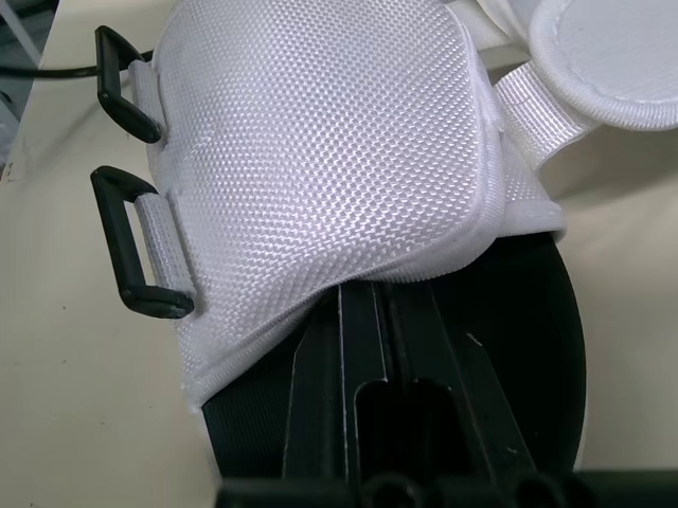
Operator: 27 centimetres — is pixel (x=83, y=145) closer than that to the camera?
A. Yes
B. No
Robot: A
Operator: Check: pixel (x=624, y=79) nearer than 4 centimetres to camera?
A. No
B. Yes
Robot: A
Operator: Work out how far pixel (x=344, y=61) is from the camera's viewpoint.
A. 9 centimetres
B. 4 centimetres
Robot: A
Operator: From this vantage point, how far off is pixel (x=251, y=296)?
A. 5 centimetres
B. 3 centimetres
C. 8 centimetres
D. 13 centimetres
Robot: C
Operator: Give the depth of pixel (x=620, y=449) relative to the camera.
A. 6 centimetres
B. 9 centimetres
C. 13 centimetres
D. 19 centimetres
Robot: B
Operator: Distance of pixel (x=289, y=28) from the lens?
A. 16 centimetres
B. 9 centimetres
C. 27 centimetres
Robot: B
